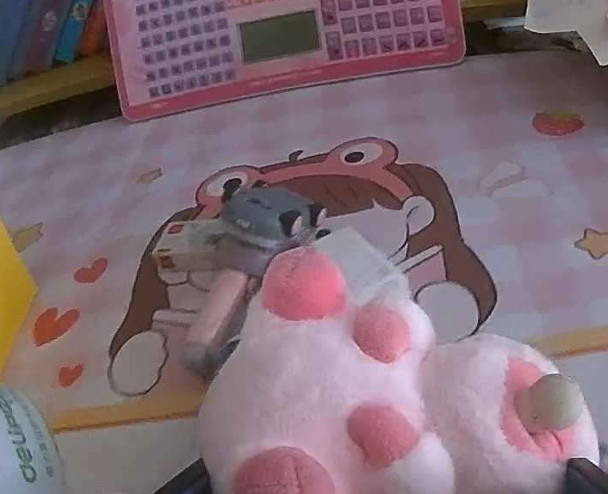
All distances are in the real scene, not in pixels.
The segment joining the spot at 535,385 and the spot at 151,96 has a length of 51.7 cm.
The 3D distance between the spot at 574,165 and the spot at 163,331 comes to 27.1 cm.
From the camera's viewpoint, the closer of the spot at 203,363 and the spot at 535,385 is the spot at 535,385.
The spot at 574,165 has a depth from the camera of 38.5 cm.
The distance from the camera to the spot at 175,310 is 35.8 cm.
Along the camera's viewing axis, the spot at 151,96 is 57.5 cm out.
